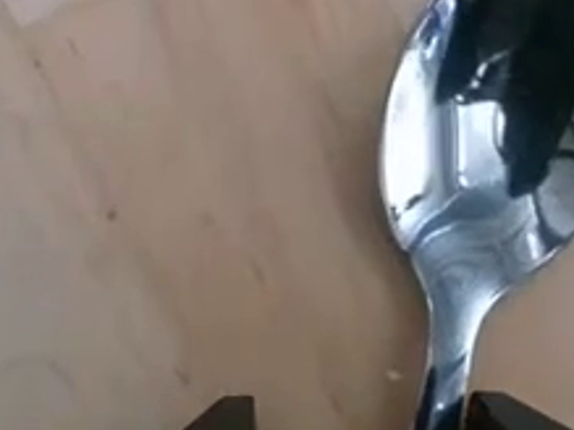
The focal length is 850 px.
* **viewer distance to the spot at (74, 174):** 113 millimetres
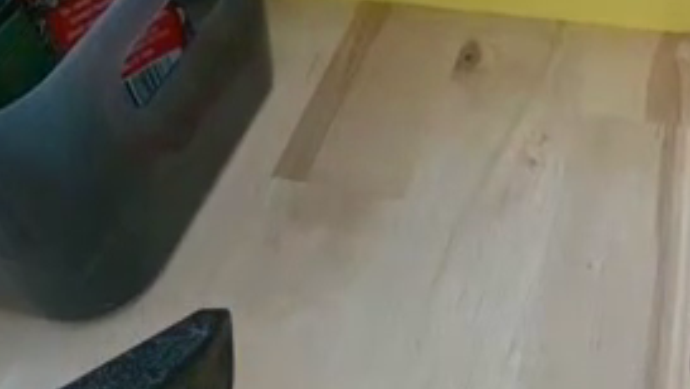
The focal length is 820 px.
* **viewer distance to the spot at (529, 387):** 197 millimetres
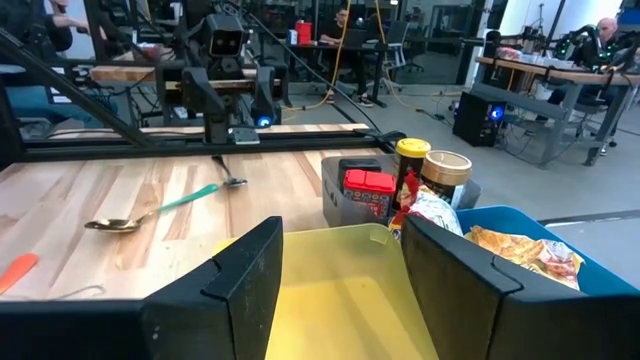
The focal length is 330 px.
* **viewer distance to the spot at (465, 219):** 407 millimetres
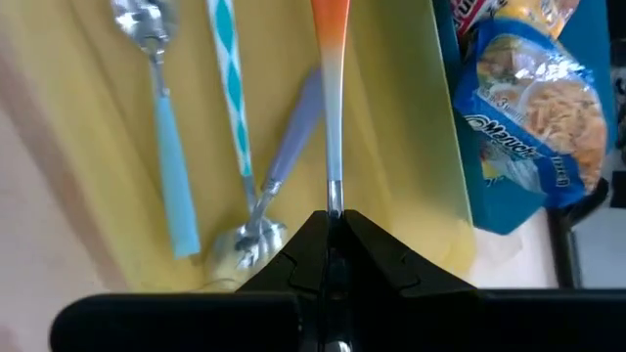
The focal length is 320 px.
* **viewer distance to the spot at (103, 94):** 165 millimetres
